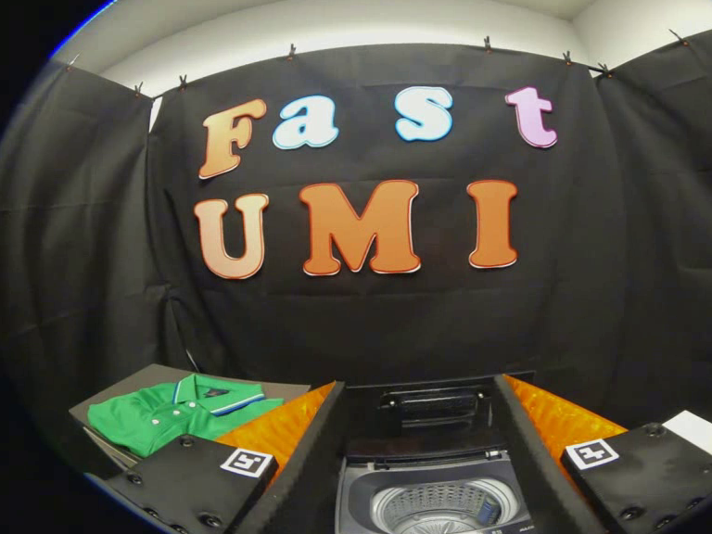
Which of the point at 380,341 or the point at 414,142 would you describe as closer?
the point at 414,142

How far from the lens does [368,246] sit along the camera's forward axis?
97.7 centimetres

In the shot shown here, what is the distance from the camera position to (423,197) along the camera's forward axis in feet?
3.049

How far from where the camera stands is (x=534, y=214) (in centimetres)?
87.1

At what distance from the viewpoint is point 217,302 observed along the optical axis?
114.8 cm

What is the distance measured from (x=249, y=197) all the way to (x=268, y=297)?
0.409 meters

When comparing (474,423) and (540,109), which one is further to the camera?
(540,109)

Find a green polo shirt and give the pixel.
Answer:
[173, 417]

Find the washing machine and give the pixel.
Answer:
(433, 519)

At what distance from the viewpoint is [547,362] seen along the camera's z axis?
0.916 metres

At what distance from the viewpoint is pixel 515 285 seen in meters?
0.911

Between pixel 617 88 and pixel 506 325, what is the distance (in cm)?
128.3

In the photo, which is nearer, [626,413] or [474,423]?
[474,423]

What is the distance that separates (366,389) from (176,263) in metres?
1.039

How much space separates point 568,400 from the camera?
889 millimetres

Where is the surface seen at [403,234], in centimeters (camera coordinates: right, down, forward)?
(15.0, -12.0, 95.4)

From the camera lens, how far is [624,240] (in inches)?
31.14

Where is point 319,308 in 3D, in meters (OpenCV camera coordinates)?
(-0.131, 0.163, 1.046)

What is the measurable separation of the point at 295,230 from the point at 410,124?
565 millimetres
